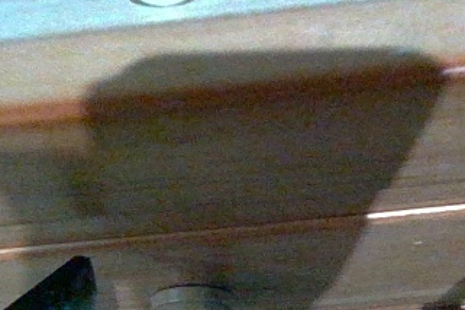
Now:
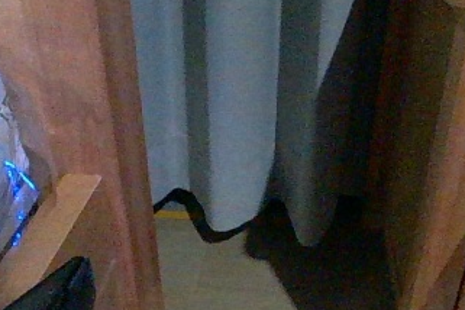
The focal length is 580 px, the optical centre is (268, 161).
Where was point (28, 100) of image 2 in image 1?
out of view
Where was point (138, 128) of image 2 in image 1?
out of view
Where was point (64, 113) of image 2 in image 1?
out of view
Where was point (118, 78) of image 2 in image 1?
out of view
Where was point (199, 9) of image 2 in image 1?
out of view
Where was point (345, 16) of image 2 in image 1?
out of view
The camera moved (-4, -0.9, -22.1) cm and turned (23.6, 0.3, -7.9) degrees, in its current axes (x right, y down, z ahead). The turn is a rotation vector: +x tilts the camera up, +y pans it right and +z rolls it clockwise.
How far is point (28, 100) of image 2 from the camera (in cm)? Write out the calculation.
Match in image 1: out of view, so can't triangulate
Depth ~ 29.6 cm
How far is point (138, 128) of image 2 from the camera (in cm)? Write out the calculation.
Match in image 1: out of view, so can't triangulate
Depth ~ 36.6 cm
